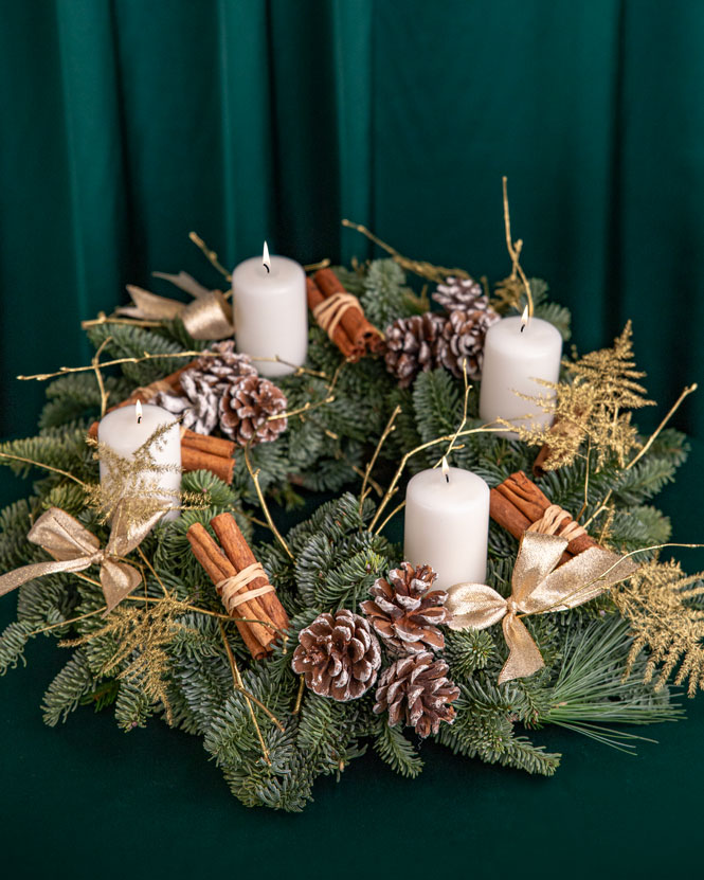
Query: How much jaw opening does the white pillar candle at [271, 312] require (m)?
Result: 0.058 metres
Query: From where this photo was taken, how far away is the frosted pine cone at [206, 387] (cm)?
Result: 125.4 centimetres
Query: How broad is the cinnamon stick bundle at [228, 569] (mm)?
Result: 34 millimetres
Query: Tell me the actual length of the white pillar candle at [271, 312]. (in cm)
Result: 10.7 centimetres
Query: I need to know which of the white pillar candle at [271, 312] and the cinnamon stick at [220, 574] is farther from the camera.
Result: the white pillar candle
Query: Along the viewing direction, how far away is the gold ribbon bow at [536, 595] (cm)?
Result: 110.1 centimetres
